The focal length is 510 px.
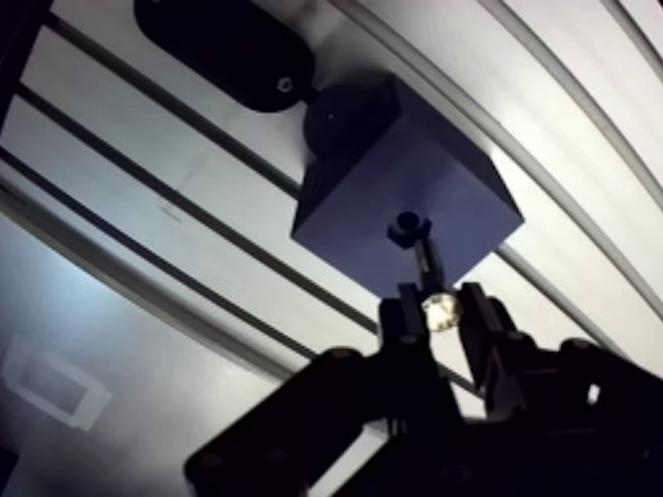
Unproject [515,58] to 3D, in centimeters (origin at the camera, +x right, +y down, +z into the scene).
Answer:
(9.5, -9.9, 23.9)

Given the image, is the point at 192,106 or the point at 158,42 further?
the point at 192,106

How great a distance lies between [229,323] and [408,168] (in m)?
0.197

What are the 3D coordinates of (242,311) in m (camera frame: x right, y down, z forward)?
(-0.062, 0.044, 0.350)

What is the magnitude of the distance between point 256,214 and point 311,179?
2.30 inches

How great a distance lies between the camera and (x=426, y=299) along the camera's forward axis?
6.46 inches

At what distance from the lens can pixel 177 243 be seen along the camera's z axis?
313 mm

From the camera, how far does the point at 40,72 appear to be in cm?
25.1

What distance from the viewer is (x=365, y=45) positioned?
0.793ft

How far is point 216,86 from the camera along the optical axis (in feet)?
0.806

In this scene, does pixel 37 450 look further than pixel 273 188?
Yes

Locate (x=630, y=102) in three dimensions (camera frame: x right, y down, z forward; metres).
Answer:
(0.170, -0.084, 0.244)

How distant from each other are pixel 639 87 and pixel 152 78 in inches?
10.70

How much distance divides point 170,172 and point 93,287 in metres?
0.105

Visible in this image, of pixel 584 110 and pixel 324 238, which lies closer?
pixel 324 238

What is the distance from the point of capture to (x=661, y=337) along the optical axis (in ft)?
1.116

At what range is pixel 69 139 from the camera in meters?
0.275

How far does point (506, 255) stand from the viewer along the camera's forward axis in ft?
1.029

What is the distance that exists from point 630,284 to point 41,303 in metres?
0.428

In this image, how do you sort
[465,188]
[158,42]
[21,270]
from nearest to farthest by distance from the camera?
1. [465,188]
2. [158,42]
3. [21,270]

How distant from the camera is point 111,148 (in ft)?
0.937

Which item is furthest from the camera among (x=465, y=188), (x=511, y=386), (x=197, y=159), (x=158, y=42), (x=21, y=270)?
(x=21, y=270)

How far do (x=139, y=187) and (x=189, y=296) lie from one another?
0.086 meters
